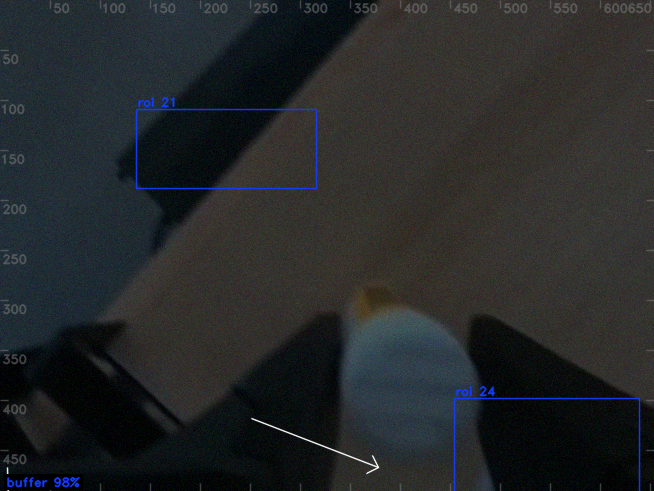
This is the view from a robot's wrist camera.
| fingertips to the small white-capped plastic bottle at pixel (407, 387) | 23 mm |
